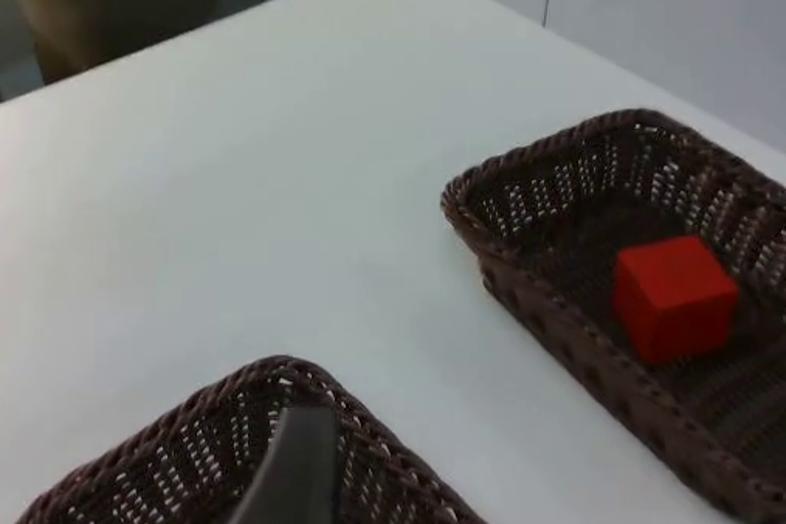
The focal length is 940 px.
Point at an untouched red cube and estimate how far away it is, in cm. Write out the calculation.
Position in the image: (673, 290)
Edges: (617, 313), (734, 283)
Size in pixels = sqrt((734 - 617)**2 + (313 - 283)**2) = 121 px
Physical size ~ 6.8 cm
Distance = focal length * physical size / size in pixels = 940 * 6.8 / 121 = 52.8 cm
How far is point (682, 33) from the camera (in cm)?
77.1
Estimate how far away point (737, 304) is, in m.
0.60
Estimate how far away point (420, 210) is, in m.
0.71
